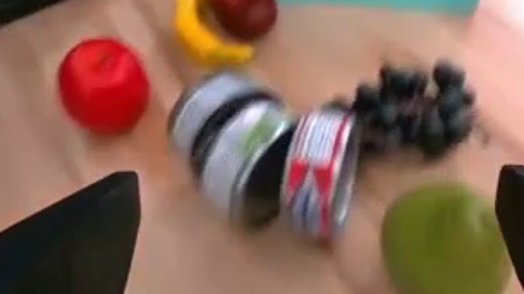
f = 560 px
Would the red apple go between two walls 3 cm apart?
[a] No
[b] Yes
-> a
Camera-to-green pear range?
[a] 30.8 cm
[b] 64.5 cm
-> a
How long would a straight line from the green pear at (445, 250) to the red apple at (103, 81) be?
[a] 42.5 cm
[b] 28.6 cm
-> b
